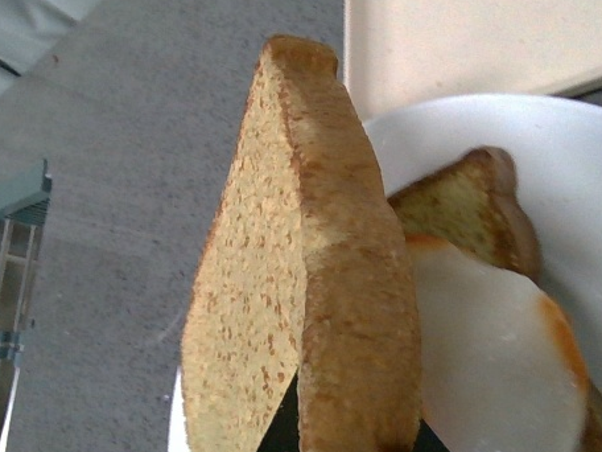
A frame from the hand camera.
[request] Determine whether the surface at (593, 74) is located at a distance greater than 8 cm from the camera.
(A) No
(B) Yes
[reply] (B) Yes
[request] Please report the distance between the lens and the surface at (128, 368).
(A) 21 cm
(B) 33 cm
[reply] (B) 33 cm
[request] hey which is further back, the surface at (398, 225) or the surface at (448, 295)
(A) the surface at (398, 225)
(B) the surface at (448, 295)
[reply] (B) the surface at (448, 295)
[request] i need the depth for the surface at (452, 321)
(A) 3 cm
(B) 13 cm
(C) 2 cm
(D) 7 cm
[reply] (B) 13 cm
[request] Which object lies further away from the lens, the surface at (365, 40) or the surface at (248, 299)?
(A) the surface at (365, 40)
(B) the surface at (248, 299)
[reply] (A) the surface at (365, 40)
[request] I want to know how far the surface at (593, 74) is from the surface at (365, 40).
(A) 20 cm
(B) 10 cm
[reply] (B) 10 cm
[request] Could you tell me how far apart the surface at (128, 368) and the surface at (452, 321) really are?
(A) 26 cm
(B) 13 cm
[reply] (A) 26 cm
